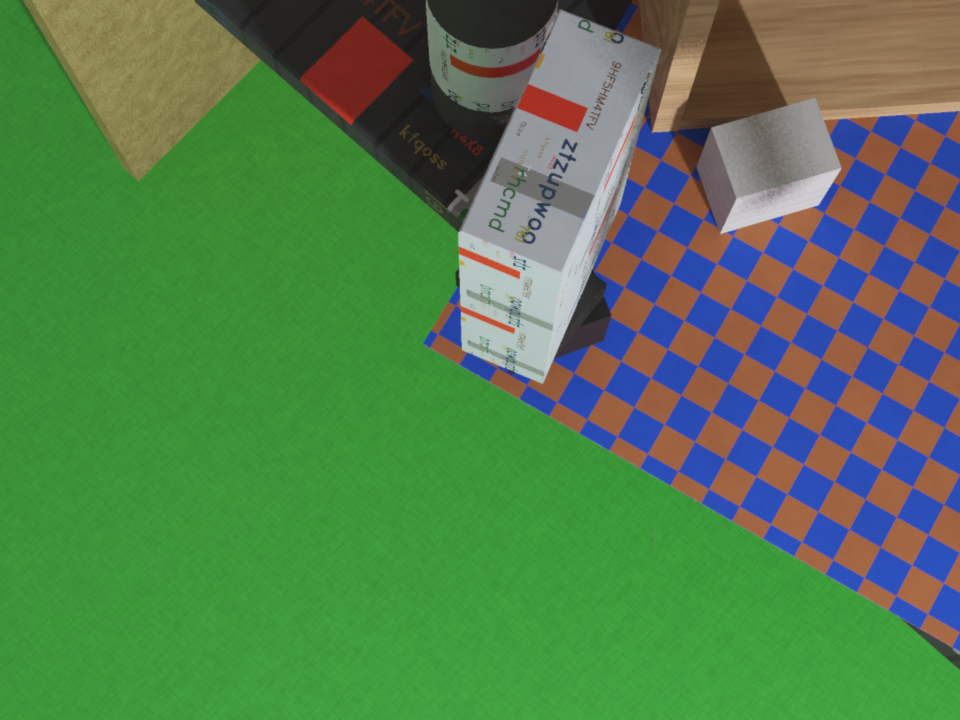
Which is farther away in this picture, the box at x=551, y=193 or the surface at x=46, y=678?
The surface at x=46, y=678
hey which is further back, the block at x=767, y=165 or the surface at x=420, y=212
The surface at x=420, y=212
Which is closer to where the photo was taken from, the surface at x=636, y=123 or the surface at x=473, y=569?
The surface at x=636, y=123
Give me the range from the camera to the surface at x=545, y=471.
1.55 m
